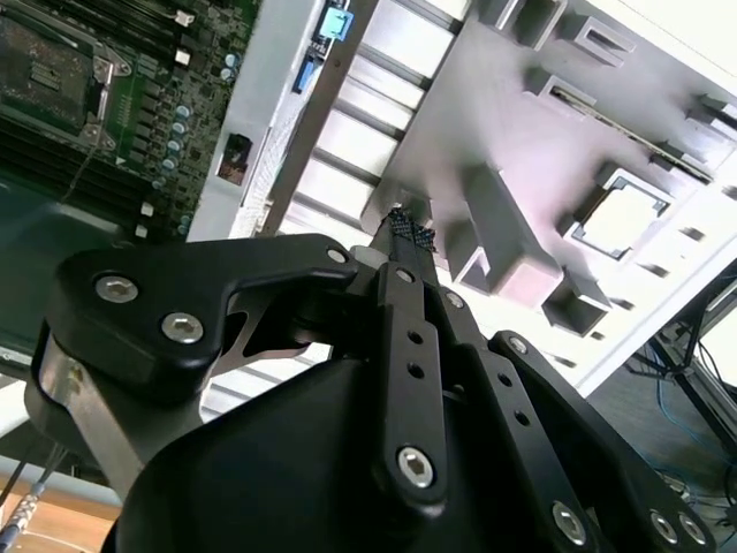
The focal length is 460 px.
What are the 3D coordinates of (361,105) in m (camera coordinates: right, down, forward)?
(-0.004, -0.121, 0.326)

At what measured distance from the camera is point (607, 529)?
81 millimetres

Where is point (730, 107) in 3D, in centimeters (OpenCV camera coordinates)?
(23.3, -10.6, 28.9)

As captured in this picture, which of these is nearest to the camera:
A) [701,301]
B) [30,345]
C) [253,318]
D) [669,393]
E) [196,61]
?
[253,318]

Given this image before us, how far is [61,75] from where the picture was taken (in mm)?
300

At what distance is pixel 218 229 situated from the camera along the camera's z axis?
0.628ft

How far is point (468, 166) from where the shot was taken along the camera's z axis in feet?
1.12

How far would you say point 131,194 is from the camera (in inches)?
13.54

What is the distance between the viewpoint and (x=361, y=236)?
38.2 cm

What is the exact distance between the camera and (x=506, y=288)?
0.755ft

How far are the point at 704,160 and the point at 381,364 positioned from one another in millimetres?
362

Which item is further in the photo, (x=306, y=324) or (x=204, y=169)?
(x=204, y=169)

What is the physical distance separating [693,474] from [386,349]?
230.4 centimetres

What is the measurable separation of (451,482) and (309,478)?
0.02 metres

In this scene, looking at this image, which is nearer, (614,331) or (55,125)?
(55,125)

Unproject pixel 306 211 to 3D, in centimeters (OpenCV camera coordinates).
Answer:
(-4.8, -5.1, 37.2)

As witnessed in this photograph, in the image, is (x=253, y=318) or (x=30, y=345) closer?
(x=253, y=318)

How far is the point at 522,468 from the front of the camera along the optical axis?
0.07 meters

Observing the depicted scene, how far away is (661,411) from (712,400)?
606 millimetres

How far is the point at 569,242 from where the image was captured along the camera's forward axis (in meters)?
0.37

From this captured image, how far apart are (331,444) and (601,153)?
33.6 centimetres

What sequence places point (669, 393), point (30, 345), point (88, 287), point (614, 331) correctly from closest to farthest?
1. point (88, 287)
2. point (30, 345)
3. point (614, 331)
4. point (669, 393)

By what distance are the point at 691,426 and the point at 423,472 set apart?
2.07 metres
